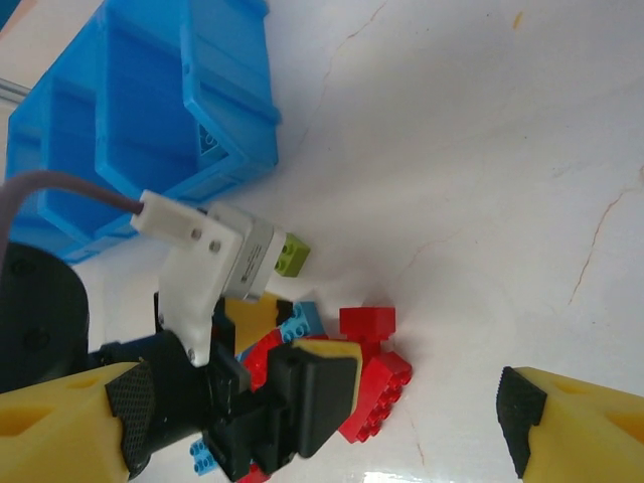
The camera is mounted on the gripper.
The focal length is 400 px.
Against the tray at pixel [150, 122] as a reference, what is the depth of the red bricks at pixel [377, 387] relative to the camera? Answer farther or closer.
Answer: Closer.
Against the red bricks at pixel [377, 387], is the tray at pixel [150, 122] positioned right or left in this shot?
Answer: Left.
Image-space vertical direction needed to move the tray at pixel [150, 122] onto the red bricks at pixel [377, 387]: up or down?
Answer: Down.
